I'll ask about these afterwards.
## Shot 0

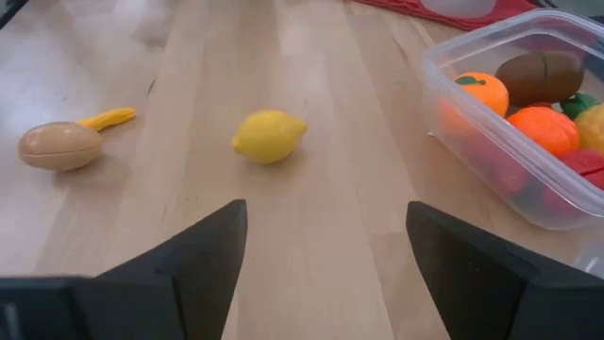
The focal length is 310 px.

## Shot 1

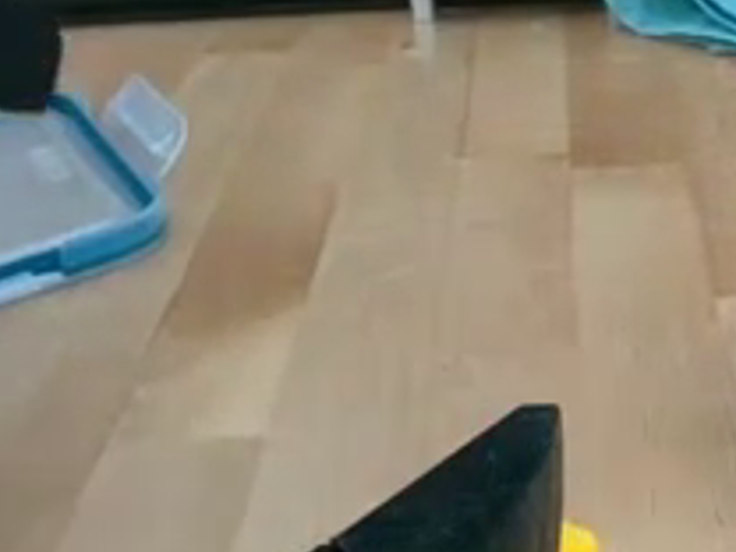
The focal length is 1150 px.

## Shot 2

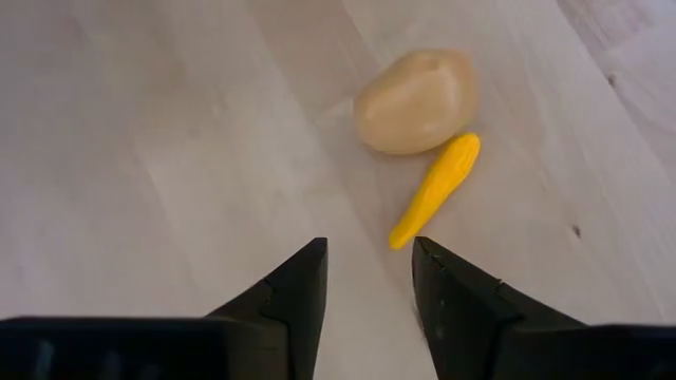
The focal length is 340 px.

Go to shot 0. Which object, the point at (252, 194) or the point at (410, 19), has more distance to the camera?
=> the point at (410, 19)
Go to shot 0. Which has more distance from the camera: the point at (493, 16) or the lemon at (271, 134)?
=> the point at (493, 16)
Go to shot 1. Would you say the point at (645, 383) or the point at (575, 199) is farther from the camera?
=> the point at (575, 199)
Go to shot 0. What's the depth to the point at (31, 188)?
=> 256 mm
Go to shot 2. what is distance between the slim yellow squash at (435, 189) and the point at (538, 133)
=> 61 mm
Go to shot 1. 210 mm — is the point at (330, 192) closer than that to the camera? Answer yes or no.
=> no
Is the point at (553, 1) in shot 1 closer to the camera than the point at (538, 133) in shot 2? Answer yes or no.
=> no
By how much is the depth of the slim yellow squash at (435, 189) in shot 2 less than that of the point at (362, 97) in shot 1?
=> 391 mm
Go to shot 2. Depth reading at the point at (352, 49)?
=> 185 mm
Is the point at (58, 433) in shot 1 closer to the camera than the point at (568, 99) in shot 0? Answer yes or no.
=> no
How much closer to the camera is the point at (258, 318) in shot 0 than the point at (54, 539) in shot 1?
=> 137 mm
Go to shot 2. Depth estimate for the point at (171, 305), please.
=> 187 mm
